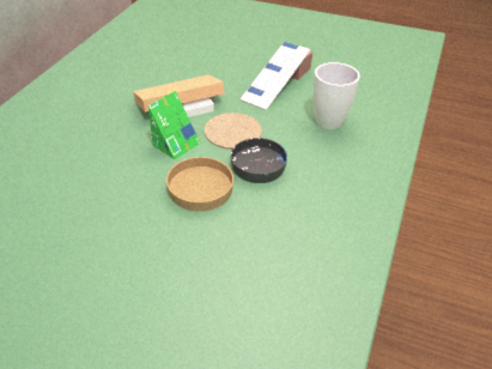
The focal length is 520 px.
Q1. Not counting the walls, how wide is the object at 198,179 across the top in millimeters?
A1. 94

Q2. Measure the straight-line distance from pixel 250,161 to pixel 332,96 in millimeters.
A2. 164

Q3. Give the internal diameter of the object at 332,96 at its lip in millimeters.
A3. 65

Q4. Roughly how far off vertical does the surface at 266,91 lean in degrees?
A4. 73

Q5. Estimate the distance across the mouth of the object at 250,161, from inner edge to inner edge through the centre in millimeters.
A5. 83

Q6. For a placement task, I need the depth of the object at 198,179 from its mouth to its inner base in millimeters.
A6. 17

